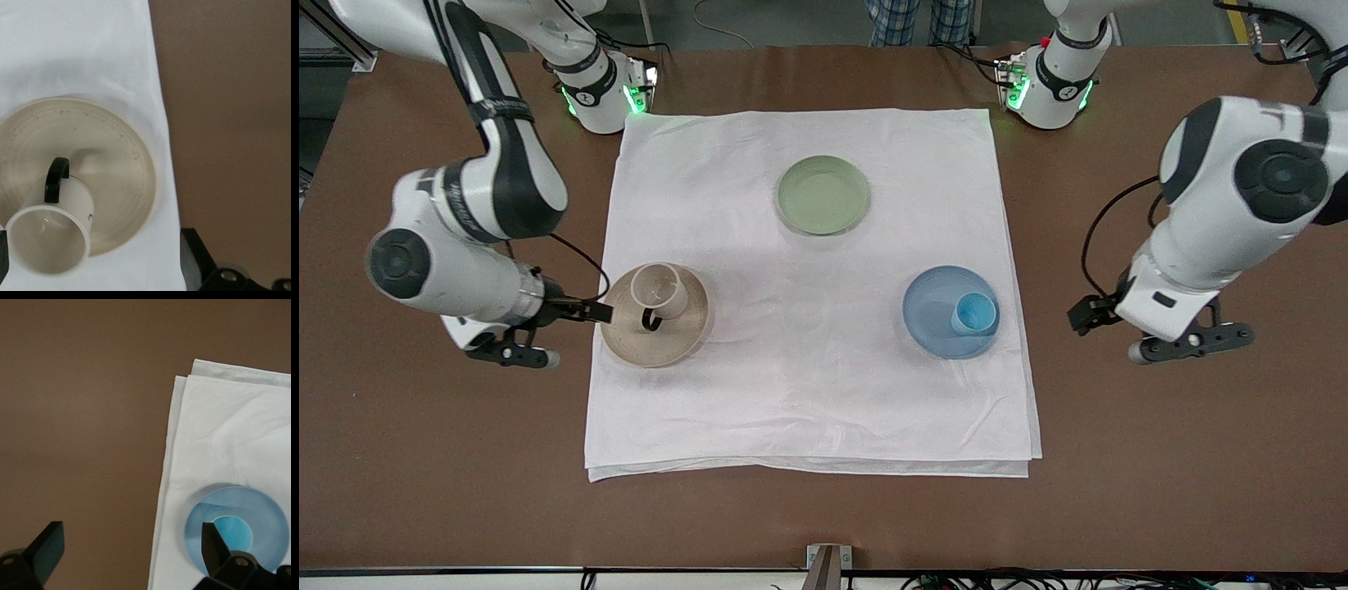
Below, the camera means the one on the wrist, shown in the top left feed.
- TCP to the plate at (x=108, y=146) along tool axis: 22.1 cm
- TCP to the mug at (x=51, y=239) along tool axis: 23.7 cm
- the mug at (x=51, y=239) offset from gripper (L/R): left: 7.5 cm
